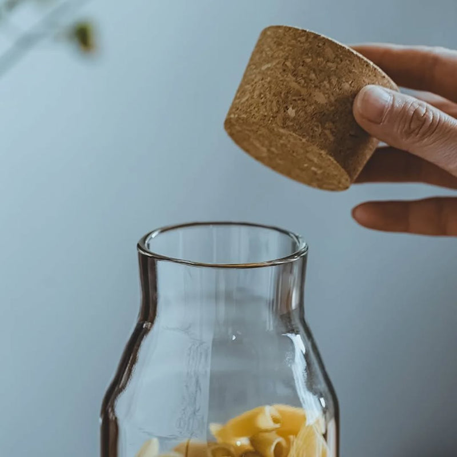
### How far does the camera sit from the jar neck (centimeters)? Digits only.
37.9

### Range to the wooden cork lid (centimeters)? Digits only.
44.2

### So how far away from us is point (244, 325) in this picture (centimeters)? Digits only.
38.5

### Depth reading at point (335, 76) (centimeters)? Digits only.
44.1

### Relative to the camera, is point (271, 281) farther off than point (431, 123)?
no

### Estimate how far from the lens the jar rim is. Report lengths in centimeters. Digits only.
37.4

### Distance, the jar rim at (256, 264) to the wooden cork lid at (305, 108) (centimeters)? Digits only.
9.5

